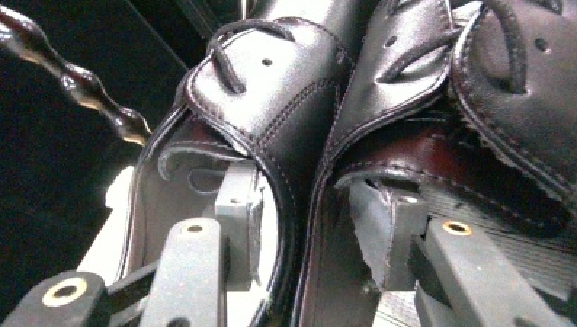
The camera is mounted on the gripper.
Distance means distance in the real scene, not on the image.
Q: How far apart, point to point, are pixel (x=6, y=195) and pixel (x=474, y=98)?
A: Around 118.6 cm.
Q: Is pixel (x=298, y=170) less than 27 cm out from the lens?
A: yes
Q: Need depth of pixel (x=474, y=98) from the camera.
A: Estimated at 8.6 cm.
